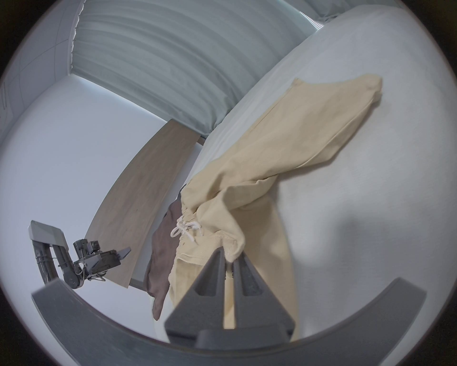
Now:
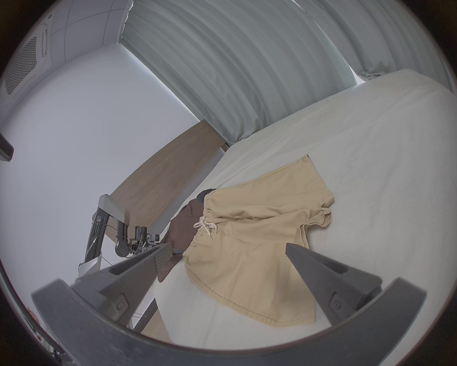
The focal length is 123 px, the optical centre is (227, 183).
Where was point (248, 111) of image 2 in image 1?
[213, 93]
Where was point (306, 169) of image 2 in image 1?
[305, 88]
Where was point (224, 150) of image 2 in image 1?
[201, 144]
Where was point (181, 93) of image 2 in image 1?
[140, 99]
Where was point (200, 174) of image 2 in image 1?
[182, 176]
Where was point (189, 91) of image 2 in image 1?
[148, 94]
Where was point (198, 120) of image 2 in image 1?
[166, 121]
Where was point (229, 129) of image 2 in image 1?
[200, 120]
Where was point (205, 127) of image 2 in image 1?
[174, 126]
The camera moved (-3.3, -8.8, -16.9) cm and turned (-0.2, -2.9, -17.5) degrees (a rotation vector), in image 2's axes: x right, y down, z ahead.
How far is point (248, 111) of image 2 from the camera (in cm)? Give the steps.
Match in image 1: (213, 93)
Lens distortion: too large to triangulate
Depth by eye ≈ 111.2 cm
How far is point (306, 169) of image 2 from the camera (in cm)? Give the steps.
Match in image 1: (305, 88)
Lens distortion: too large to triangulate
Depth by eye ≈ 33.7 cm
